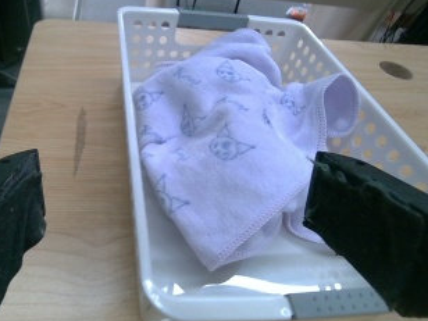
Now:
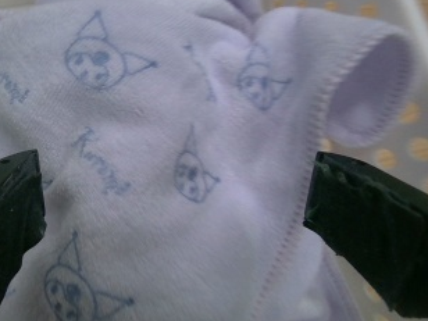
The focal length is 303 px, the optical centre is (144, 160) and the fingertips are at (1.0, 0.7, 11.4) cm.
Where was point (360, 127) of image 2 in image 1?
[342, 127]
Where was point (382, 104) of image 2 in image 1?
[349, 114]
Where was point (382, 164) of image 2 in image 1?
[355, 143]
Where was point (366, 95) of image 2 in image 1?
[341, 114]
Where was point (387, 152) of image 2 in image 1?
[357, 136]
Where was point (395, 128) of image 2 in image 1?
[357, 123]
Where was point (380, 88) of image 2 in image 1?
[346, 109]
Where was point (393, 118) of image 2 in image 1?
[356, 119]
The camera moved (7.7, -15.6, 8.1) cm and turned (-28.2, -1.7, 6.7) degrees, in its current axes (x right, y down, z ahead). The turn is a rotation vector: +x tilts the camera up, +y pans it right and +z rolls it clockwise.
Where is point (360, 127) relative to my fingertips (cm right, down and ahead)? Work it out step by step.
Match in image 1: (342, 127)
Lens distortion: small
Without the rotation = (342, 127) rotated by (28.2, 1.7, -6.7) degrees = (387, -83)
Shift in y = -83 - 127 = -210 px
Pixels from centre = -83 - 160 = -243 px
Depth = (focal length * move down - pixels from centre * move ahead) / shift = (303 * (-15.6) - (-243) * 8.1) / (-210) = (-4726.8 - (-1968.3)) / (-210) = -2758.5 / (-210) = 13.1 cm
Right of the camera = (x - centre x) * depth / focal length = (360 - 144) * 13.1 / 303 = 9.3 cm
Down from the camera = (y - centre y) * depth / focal length = (127 - 160) * 13.1 / 303 = -1.4 cm
Offset = (right, down, depth) - fingertips = (9.3, -1.4, 13.1) - (1.0, 0.7, 11.4) = (8.3, -2.1, 1.7) cm
Would closing now pinch that exact spot? no
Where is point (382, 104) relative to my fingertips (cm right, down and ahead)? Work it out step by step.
Match in image 1: (349, 114)
Lens distortion: small
Without the rotation = (349, 114) rotated by (28.2, 1.7, -6.7) degrees = (401, -106)
Shift in y = -106 - 104 = -210 px
Pixels from centre = -106 - 160 = -266 px
Depth = (focal length * move down - pixels from centre * move ahead) / shift = (303 * (-15.6) - (-266) * 8.1) / (-210) = (-4726.8 - (-2154.6)) / (-210) = -2572.2 / (-210) = 12.2 cm
Right of the camera = (x - centre x) * depth / focal length = (382 - 144) * 12.2 / 303 = 9.6 cm
Down from the camera = (y - centre y) * depth / focal length = (104 - 160) * 12.2 / 303 = -2.3 cm
Offset = (right, down, depth) - fingertips = (9.6, -2.3, 12.2) - (1.0, 0.7, 11.4) = (8.6, -3.0, 0.8) cm
Would closing now pinch that exact spot? no
